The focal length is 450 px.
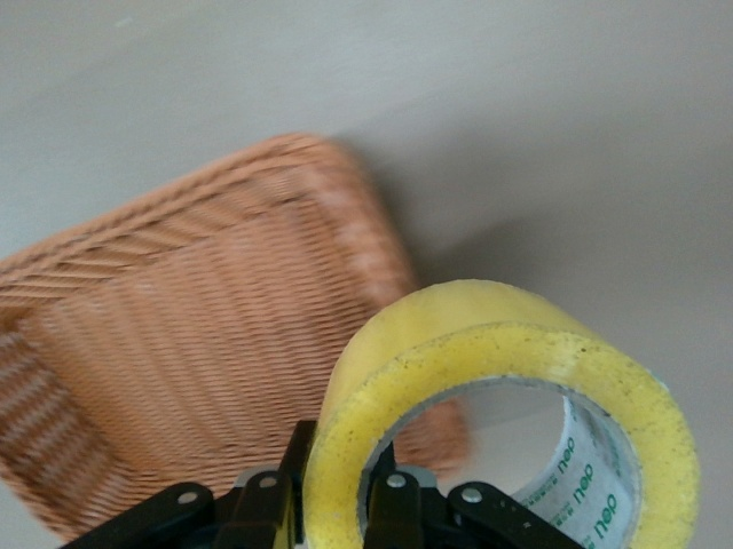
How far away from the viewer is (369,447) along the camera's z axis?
11.9 centimetres

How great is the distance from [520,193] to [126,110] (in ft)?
0.855

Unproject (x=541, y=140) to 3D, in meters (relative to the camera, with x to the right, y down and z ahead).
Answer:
(0.104, -0.085, 0.270)

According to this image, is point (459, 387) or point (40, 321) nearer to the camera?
point (459, 387)

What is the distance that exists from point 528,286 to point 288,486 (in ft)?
0.761

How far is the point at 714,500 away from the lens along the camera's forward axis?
0.350 meters

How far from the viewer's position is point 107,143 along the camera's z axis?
296 millimetres

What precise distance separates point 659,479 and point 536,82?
222 mm

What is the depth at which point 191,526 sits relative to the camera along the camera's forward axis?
0.345 ft

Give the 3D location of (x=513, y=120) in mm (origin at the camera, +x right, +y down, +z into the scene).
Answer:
(87, -96, 267)

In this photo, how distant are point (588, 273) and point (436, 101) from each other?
151 millimetres

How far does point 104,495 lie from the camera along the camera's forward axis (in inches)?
15.05

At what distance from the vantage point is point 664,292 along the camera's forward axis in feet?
0.969

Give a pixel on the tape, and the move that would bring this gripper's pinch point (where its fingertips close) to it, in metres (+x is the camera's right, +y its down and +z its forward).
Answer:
(504, 343), offset (0.044, -0.046, -0.054)

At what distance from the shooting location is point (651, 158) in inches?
10.53

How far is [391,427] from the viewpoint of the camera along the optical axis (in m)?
0.117

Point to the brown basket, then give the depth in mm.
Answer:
(172, 320), 337 mm

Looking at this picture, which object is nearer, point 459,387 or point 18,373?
point 459,387

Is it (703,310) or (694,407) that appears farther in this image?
(694,407)
